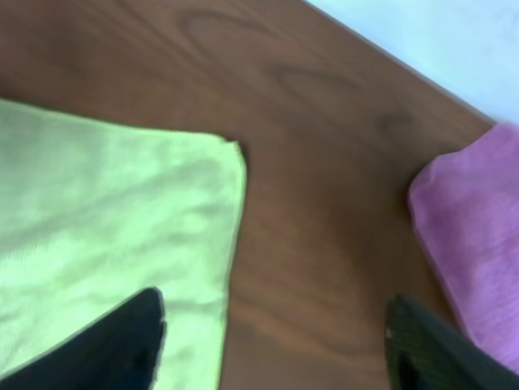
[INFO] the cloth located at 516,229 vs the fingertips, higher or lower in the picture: Higher.
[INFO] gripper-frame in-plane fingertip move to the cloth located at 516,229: Right: 0.24 m; down: 0.12 m.
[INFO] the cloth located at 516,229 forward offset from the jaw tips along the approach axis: 0.24 m.
